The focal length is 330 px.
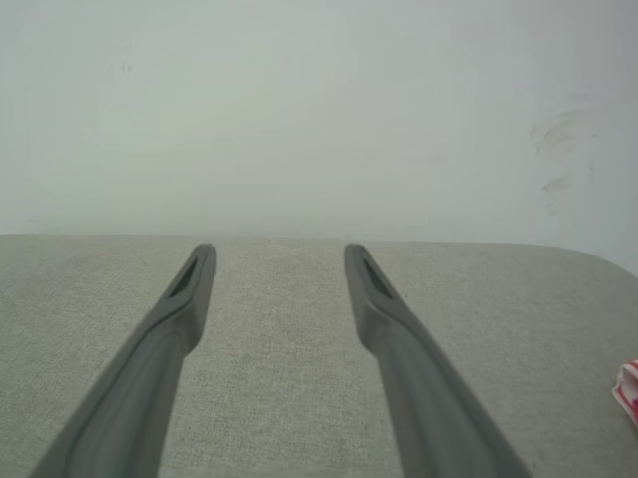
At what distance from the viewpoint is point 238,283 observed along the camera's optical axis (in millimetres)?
351

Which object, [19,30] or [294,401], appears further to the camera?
[19,30]

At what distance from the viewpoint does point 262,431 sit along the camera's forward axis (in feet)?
0.683

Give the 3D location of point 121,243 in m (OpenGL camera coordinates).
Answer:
(-0.298, -0.007, -0.454)

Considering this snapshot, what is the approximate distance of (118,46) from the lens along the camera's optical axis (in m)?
0.520

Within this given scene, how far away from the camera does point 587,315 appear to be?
32.7 cm

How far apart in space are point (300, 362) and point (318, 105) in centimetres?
44.2

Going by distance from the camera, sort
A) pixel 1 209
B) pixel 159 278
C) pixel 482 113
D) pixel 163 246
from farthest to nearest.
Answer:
pixel 1 209 → pixel 482 113 → pixel 163 246 → pixel 159 278

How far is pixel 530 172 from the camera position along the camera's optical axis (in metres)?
0.590

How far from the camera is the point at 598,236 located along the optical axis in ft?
2.085

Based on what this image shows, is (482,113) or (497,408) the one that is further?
(482,113)

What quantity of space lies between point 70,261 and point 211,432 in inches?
13.18

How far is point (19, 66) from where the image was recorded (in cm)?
53.8

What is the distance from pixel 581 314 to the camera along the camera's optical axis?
32.6cm

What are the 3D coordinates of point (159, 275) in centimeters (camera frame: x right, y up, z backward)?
(-18.8, -4.3, -36.3)

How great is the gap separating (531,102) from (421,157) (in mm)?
178

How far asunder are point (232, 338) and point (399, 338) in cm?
23.0

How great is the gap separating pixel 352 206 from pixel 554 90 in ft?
1.171

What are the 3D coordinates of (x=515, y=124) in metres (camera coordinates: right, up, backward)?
(0.314, 0.185, -0.556)

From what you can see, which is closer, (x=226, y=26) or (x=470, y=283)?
(x=470, y=283)

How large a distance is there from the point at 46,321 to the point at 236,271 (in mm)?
200

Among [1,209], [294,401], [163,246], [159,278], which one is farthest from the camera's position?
[1,209]

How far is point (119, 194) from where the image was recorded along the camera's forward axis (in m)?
0.653
